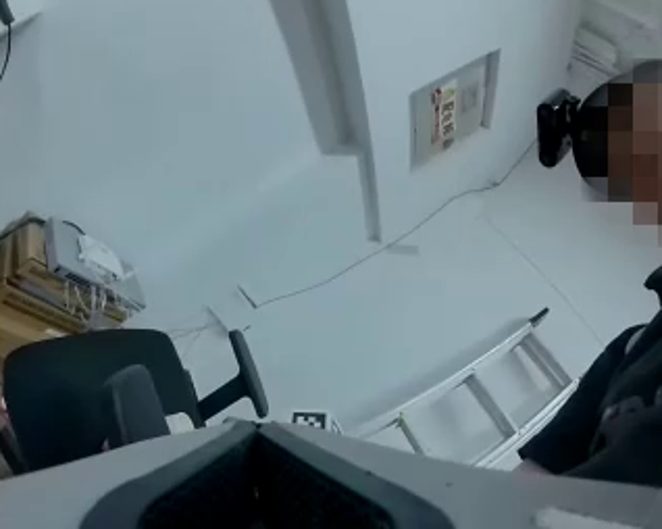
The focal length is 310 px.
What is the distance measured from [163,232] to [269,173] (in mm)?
487

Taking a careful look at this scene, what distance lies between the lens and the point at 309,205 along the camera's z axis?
4.664ft

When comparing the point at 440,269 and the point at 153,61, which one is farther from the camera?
the point at 440,269

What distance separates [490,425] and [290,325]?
1083mm

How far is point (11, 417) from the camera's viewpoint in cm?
25.6

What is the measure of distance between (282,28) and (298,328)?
52.95 inches

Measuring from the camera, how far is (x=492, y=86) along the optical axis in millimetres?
1387

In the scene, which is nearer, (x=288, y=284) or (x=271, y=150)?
(x=271, y=150)

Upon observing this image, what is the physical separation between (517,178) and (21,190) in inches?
102.10

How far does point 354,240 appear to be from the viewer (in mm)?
1780

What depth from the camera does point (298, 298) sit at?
172.7 centimetres

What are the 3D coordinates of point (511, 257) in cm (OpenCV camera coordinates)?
(103.3, -4.3, 177.7)

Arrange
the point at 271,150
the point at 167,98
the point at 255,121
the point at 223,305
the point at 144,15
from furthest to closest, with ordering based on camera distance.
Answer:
the point at 223,305
the point at 271,150
the point at 255,121
the point at 167,98
the point at 144,15

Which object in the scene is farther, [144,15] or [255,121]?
[255,121]

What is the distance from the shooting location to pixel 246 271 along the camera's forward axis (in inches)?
59.18

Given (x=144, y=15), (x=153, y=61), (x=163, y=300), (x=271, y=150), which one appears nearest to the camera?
(x=144, y=15)

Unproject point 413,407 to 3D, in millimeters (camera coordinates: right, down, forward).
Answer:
(378, 617, 1342)

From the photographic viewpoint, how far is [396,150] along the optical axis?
132.4 centimetres

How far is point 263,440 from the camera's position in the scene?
0.091 metres

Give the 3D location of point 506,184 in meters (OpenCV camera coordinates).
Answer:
(1.160, -0.512, 2.006)

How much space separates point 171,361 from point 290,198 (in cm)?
85.7

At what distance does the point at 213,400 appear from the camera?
75.3 centimetres

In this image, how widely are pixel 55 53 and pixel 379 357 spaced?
172.8cm
